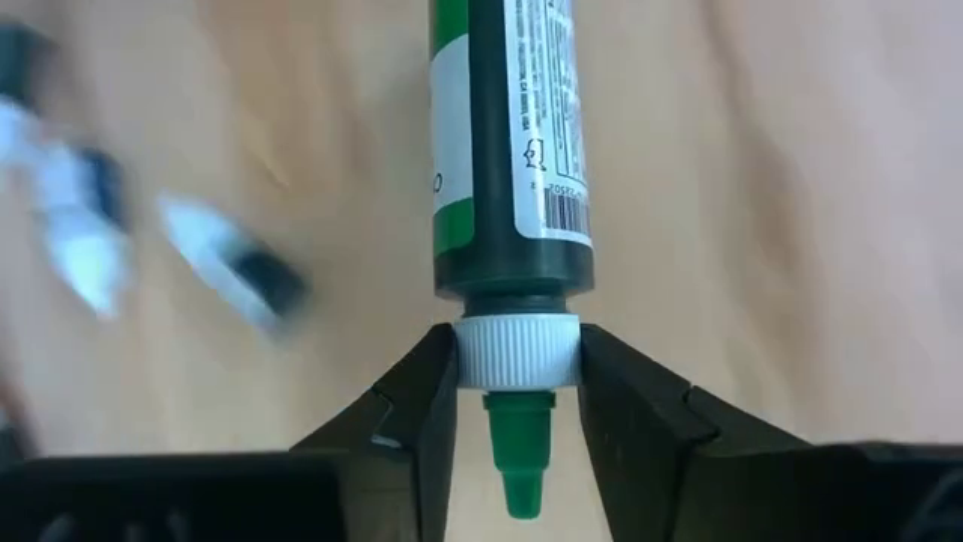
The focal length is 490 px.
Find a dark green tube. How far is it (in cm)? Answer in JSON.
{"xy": [512, 151], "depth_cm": 9.4}
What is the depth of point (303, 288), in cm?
14.7
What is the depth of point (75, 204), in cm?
13.9
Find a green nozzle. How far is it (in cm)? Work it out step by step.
Pixel: (522, 443)
Edge pixels: (494, 455), (549, 455)
Size in the image = 549 - 494 = 55 px
Physical size ≈ 1.1 cm
Distance = focal length × physical size / size in the image = 490 × 1.1 / 55 = 9.8 cm
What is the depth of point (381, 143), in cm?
14.3
